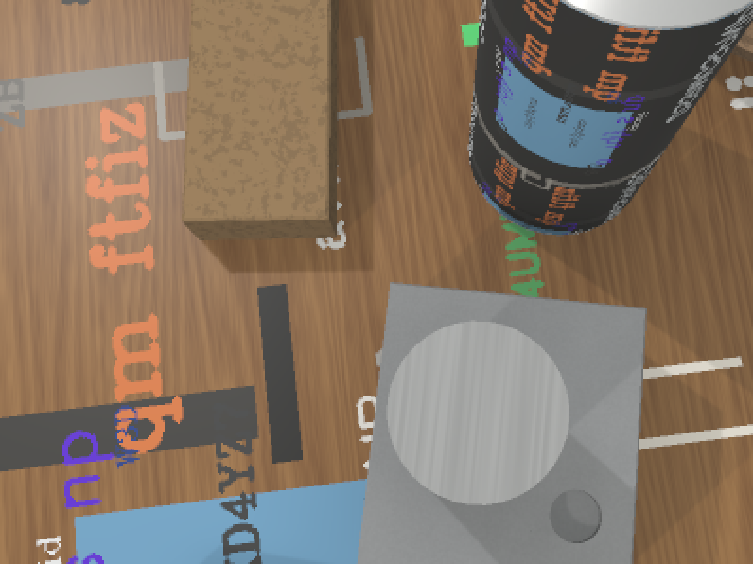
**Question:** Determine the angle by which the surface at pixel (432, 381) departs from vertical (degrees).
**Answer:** 90

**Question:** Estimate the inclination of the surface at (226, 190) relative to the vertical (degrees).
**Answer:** 90

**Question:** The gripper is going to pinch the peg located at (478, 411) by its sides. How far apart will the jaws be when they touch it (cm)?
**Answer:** 3

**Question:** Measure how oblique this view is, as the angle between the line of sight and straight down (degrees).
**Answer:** 13

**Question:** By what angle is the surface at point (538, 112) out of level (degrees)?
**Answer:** 90

